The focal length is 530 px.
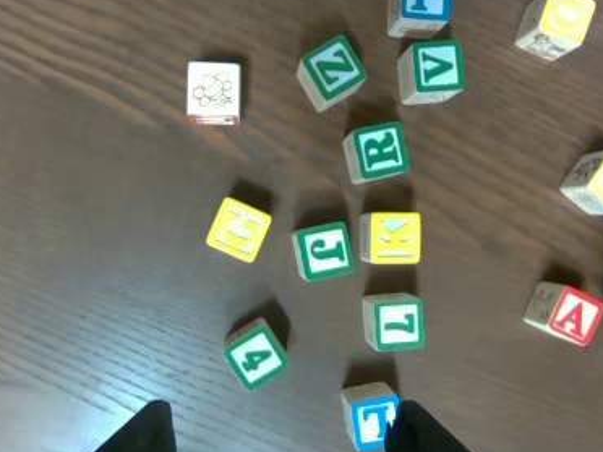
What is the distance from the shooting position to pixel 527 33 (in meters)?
0.342

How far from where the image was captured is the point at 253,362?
1.000ft

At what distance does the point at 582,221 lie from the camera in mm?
361

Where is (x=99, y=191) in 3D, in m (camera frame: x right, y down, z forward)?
(-0.126, -0.021, 0.325)

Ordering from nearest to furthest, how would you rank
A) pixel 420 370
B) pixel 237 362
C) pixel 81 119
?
pixel 237 362
pixel 81 119
pixel 420 370

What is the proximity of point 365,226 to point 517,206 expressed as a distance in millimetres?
111

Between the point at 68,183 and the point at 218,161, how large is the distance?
94 mm

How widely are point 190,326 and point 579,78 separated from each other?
0.304m

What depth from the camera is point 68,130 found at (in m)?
0.323

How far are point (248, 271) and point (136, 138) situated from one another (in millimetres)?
109

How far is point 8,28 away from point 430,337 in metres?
0.331

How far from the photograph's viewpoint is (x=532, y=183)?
357 millimetres

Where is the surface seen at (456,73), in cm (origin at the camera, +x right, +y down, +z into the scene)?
(9.1, -9.0, 32.0)

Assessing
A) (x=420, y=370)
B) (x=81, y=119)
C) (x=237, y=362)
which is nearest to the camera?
(x=237, y=362)

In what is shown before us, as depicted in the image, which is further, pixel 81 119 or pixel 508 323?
pixel 508 323

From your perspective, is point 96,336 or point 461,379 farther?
point 461,379

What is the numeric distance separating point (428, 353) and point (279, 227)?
12.9 cm

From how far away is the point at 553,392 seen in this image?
14.10 inches

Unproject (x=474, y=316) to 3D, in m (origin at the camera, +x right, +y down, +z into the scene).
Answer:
(0.114, 0.060, 0.352)

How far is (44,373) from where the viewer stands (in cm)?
32.0

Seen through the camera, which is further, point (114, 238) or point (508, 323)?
point (508, 323)

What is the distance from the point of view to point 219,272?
333 millimetres

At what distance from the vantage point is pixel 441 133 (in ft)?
1.149
